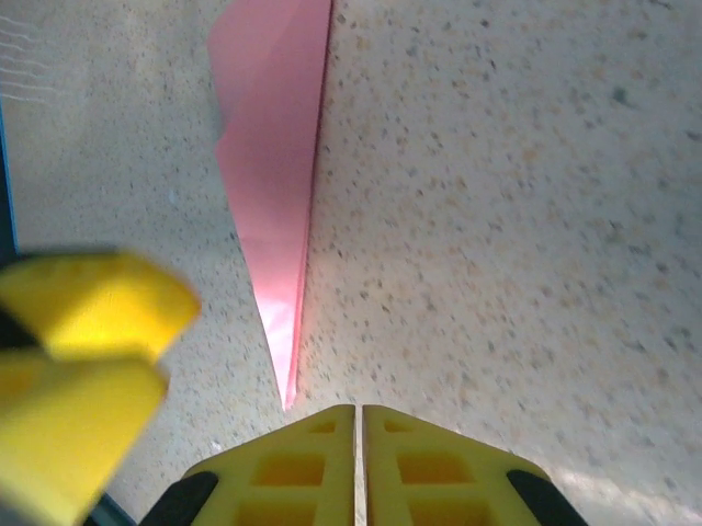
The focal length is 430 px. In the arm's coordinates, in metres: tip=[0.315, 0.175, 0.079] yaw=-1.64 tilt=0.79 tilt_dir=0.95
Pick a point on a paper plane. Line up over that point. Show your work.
Paper plane: at (274, 164)
Spot straight below the gripper: (493, 356)
Offset right in the image ≈ -0.111 m
Offset up in the image ≈ 0.077 m
Image right, in the arm's axes = (cos(yaw), sin(yaw)) = (cos(-1.64), sin(-1.64)) = (-0.069, -0.998)
Image up, in the arm's axes = (-sin(yaw), cos(yaw)) = (0.998, -0.069)
Move = offset right × image right + offset up × image up = -0.111 × (-0.069, -0.998) + 0.077 × (0.998, -0.069) = (0.085, 0.105) m
Target = tip + move = (0.315, 0.175) + (0.085, 0.105) = (0.400, 0.280) m
Length of the move = √(0.085² + 0.105²) = 0.135 m
Already lined up (within 0.02 m)? 0.135 ≥ 0.02, so no
